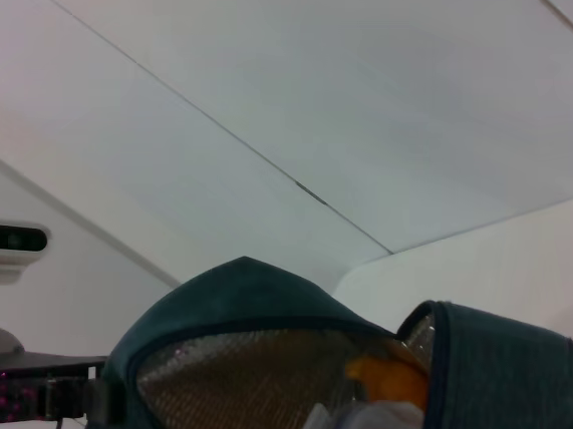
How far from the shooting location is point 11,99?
789 millimetres

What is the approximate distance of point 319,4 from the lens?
1.392 ft

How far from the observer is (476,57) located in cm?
40.7

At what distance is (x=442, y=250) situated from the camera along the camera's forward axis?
0.612 metres

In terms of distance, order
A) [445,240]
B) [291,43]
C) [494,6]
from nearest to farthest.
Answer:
[494,6], [291,43], [445,240]

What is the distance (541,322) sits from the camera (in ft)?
1.393

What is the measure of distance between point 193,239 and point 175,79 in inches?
15.49

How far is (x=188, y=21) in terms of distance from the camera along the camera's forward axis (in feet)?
1.626

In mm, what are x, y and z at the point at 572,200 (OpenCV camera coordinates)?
(227, -11, 487)

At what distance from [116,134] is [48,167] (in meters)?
0.269

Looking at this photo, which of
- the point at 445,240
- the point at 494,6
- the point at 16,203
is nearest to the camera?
the point at 494,6

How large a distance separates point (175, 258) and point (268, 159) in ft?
1.557

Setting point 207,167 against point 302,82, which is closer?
point 302,82

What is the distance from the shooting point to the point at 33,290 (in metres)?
1.109

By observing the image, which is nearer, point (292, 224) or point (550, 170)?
point (550, 170)

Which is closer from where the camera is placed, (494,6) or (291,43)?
(494,6)

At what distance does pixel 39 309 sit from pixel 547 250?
3.003 ft

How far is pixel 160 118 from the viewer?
2.145 feet

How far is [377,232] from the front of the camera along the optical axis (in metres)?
0.673

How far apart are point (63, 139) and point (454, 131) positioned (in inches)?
21.70

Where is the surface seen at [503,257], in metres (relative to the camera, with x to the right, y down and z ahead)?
(0.183, 0.036, 0.515)

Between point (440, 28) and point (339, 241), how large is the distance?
0.359 metres

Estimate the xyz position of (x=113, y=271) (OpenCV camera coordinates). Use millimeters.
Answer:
(-328, 108, 1159)
